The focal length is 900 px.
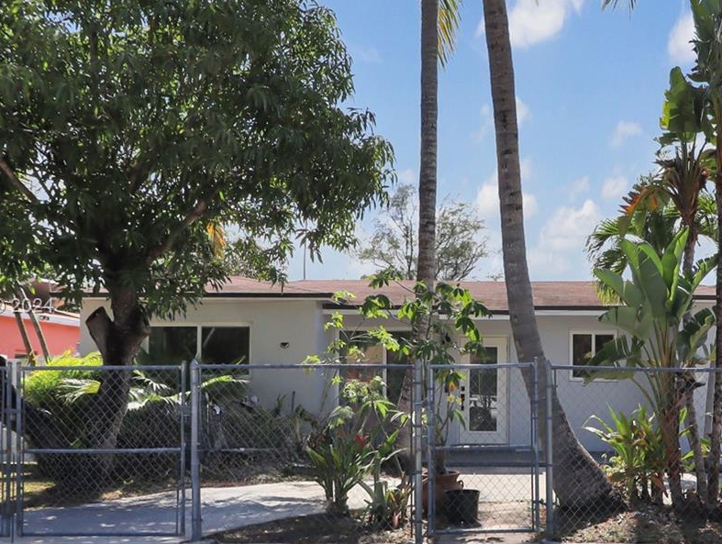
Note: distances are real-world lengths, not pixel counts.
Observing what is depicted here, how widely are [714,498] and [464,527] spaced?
276cm

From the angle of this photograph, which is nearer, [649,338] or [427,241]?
[649,338]

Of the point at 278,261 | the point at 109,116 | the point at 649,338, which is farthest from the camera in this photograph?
the point at 278,261

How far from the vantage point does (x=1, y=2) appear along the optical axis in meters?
11.2

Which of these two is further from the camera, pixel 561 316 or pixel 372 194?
pixel 561 316

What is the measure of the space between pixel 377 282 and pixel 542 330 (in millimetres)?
8332

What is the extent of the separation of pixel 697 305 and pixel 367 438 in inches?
373

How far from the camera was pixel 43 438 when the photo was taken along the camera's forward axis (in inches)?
525

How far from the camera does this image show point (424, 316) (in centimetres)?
1012

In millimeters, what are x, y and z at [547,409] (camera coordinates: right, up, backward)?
(1829, -1355, -8655)

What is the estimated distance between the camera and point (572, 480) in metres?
9.63

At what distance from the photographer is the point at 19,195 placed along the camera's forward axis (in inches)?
486

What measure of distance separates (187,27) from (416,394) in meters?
5.66

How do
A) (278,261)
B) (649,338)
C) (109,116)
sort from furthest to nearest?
(278,261) → (109,116) → (649,338)

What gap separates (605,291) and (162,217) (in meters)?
6.01

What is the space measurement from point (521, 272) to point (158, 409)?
23.9 ft

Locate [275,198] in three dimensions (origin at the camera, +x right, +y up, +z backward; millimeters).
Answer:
(-1153, 1014, -12978)

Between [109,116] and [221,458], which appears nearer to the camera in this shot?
[109,116]

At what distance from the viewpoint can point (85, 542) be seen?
31.8 feet

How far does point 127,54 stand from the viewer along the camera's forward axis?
36.7 feet

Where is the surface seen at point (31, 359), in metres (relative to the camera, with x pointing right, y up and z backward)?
(-5.71, -1.56, -16.84)

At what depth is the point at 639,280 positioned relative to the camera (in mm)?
9653

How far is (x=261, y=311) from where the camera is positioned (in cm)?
1854
